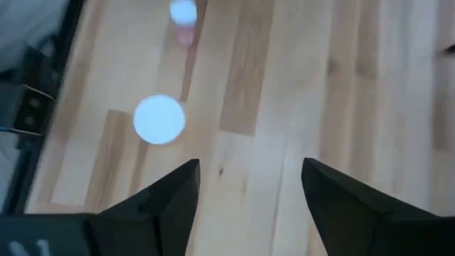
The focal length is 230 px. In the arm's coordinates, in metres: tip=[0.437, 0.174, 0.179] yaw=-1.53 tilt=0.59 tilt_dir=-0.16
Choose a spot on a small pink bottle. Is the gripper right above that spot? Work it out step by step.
Small pink bottle: at (183, 13)
Spot straight below the gripper: (221, 175)
Error right in the picture ≈ -0.047 m
Error up in the picture ≈ 0.160 m
Picture right, in the arm's axes = (cos(yaw), sin(yaw)) = (cos(-1.53), sin(-1.53)) = (0.041, -0.999)
Picture up, in the arm's axes = (-sin(yaw), cos(yaw)) = (0.999, 0.041)
Move = error right × picture right + error up × picture up = -0.047 × (0.041, -0.999) + 0.160 × (0.999, 0.041) = (0.158, 0.054) m
New position = tip + move = (0.437, 0.174) + (0.158, 0.054) = (0.595, 0.228) m
Length of the move = √(0.158² + 0.054²) = 0.167 m
Lined up (within 0.02 m)? 0.167 ≥ 0.02, so no
